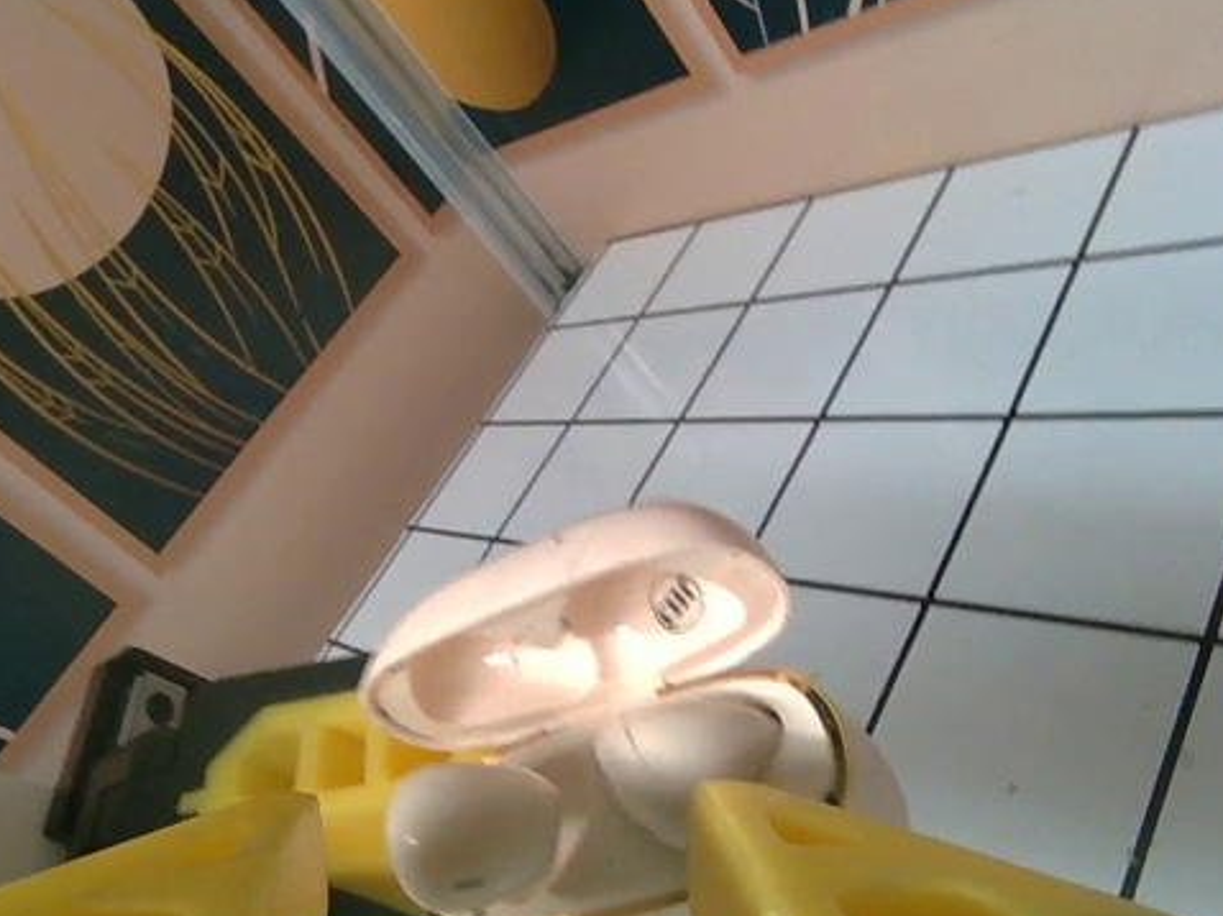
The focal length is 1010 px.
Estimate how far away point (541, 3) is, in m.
0.679
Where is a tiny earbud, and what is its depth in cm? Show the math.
Position in the image: (472, 830)
Edges: (387, 837), (556, 837)
Span in pixels = 556 - 387 = 169 px
Actual span: about 1.8 cm
Depth = focal length * actual span / span in pixels = 1010 * 1.8 / 169 = 10.8 cm
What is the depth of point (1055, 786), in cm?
33.3
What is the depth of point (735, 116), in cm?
66.6
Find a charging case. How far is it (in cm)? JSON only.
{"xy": [643, 605], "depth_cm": 10.9}
